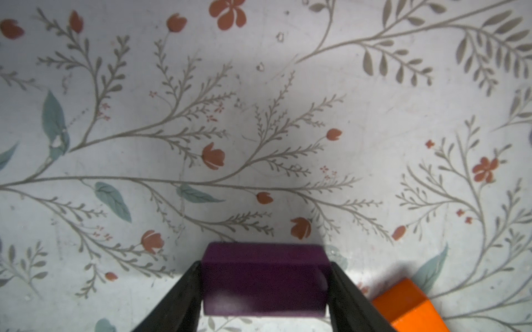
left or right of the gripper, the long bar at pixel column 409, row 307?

right

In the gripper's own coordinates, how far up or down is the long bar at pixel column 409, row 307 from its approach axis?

12 millimetres down

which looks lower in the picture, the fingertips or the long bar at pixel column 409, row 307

the long bar at pixel column 409, row 307

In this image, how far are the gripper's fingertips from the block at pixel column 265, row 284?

10 millimetres

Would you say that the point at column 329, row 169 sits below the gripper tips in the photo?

no

